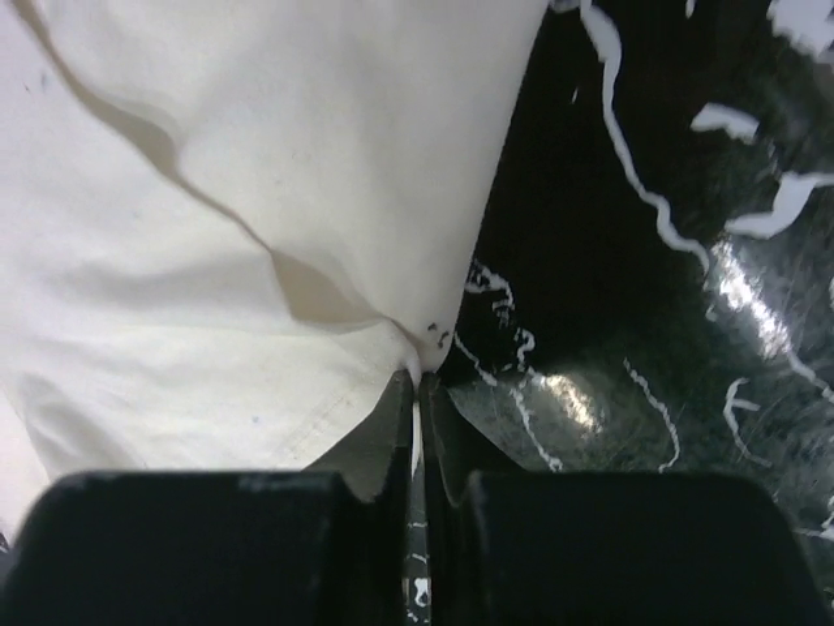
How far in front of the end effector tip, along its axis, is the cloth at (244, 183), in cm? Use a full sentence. The cloth at (244, 183) lies ahead of the gripper tips, along the gripper axis, by 3.2 centimeters.
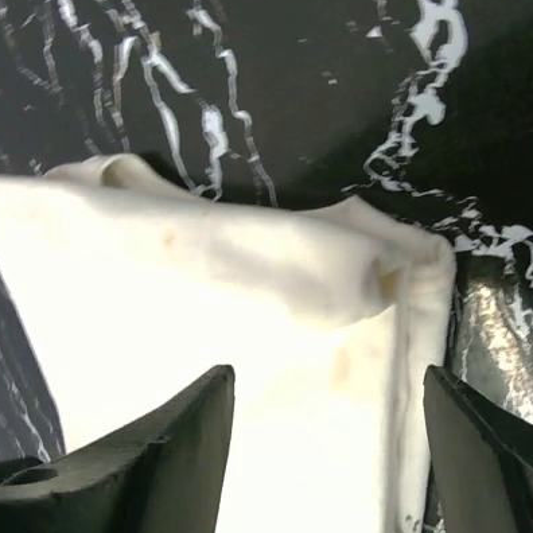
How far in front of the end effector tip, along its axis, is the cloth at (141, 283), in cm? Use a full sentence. The cloth at (141, 283) lies ahead of the gripper tips, along the gripper axis, by 7.8 centimeters.
